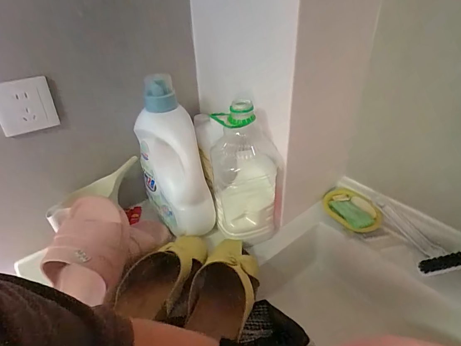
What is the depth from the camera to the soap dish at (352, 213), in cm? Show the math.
Edge pixels: (328, 191), (378, 228)
Real size across the view ≈ 13.8 cm
Apparent size = √((378 - 328)² + (228 - 191)²) = 62 px
Focal length ≈ 320 px
Depth = focal length · real size / apparent size = 320 · 13.8 / 62 = 71.2 cm
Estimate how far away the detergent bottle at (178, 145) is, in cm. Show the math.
Edge pixels: (150, 74), (192, 235)
Real size across the view ≈ 32.2 cm
Apparent size = √((192 - 150)² + (235 - 74)²) = 166 px
Depth = focal length · real size / apparent size = 320 · 32.2 / 166 = 62.1 cm
